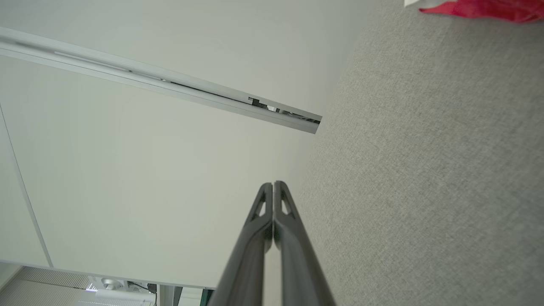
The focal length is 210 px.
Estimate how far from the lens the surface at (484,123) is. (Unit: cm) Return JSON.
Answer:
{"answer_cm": 12.2}
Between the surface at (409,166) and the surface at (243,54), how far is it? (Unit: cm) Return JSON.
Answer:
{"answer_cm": 45.6}
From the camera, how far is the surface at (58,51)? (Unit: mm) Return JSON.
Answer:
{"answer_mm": 463}
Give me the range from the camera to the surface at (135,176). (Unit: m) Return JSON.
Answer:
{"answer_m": 0.614}
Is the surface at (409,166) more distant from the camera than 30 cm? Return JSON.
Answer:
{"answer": false}
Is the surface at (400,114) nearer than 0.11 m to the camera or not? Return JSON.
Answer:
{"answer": false}
